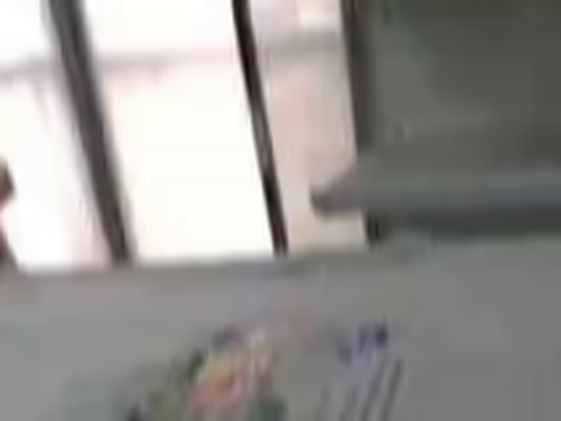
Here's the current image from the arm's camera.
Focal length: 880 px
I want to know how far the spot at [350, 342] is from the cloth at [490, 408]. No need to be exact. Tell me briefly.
Best guess: 13 centimetres.
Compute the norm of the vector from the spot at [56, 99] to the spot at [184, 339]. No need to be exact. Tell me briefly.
About 166 centimetres.
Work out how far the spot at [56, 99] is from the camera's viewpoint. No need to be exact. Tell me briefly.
215 centimetres from the camera.
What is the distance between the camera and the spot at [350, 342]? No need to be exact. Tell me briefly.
The camera is 52 centimetres from the spot at [350, 342].
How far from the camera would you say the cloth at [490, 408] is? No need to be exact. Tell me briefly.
Approximately 40 centimetres.
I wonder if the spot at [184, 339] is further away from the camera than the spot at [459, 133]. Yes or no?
No.
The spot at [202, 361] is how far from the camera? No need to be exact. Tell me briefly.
The depth is 53 centimetres.
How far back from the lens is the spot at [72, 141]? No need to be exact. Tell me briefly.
Maybe 215 centimetres.
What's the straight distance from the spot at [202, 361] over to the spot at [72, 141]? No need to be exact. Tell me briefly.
My estimate is 169 centimetres.
